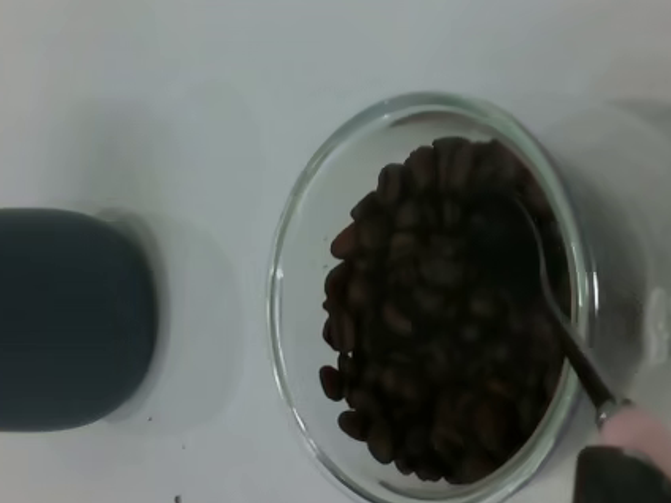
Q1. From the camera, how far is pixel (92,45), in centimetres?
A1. 44.8 cm

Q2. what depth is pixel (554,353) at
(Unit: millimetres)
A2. 188 mm

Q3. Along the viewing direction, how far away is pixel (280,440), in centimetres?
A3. 33.9 cm

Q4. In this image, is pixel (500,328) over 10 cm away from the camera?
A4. Yes

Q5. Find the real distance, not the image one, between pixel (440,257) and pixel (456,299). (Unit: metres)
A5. 0.010 m

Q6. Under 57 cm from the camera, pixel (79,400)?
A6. Yes

